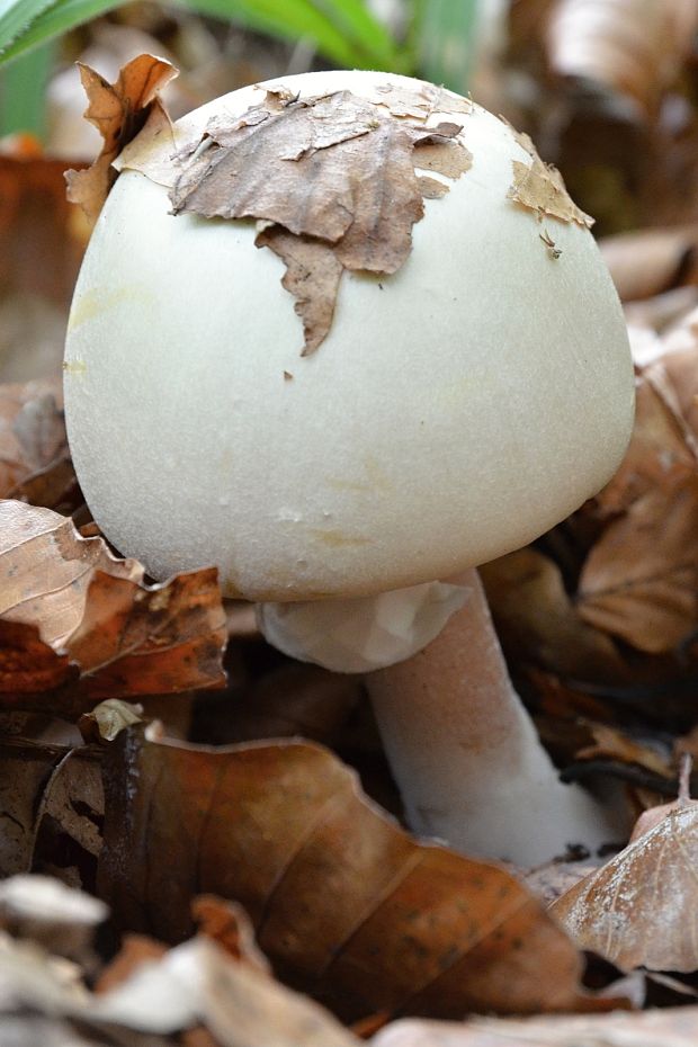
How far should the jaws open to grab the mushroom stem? 1.9 cm
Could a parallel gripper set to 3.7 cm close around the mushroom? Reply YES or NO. NO
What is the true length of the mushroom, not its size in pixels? 8.2 cm
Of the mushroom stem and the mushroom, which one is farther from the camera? the mushroom stem
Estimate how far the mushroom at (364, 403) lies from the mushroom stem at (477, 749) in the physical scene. 7.1 cm
